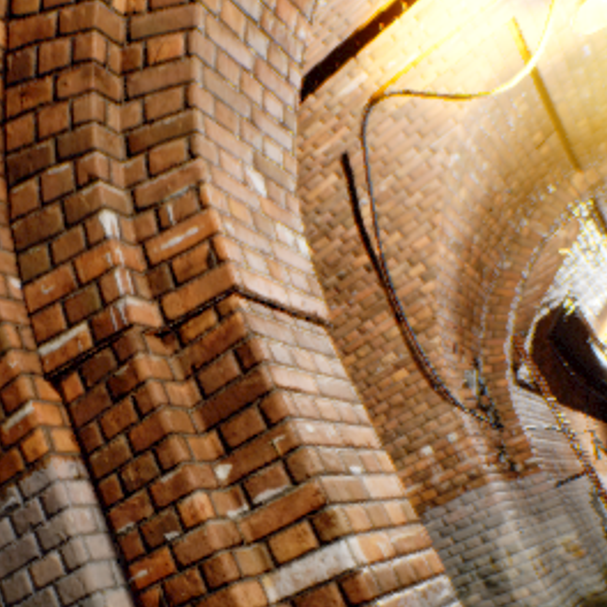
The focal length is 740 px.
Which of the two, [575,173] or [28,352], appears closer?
[28,352]

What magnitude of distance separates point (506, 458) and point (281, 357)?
5.94 meters

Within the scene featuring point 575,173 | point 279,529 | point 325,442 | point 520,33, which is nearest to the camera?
point 279,529

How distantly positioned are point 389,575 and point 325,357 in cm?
86

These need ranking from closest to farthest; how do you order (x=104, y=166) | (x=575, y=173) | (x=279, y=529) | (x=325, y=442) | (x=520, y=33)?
(x=279, y=529) → (x=325, y=442) → (x=104, y=166) → (x=520, y=33) → (x=575, y=173)

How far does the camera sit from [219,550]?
77.3 inches

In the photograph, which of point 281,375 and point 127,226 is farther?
point 127,226

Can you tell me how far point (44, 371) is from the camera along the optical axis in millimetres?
2329

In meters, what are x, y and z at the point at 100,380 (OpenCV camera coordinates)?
(-0.65, 0.24, 2.27)

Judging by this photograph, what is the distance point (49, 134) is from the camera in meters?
2.51

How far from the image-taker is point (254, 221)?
2.62 meters

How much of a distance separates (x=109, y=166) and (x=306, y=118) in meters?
3.08

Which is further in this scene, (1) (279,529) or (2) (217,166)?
(2) (217,166)

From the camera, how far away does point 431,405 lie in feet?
23.3

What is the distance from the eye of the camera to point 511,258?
8506mm

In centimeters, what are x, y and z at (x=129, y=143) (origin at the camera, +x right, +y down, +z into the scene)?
(-58, -51, 253)

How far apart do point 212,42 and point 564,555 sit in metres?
6.71

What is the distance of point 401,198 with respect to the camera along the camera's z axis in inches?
258

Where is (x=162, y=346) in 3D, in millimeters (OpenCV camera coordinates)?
(-458, 140, 2354)

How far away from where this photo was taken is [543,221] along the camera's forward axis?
8.45 metres

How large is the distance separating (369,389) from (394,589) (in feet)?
17.1

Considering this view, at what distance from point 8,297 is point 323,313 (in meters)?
1.14

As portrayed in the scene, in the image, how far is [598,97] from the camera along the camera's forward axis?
23.3 ft
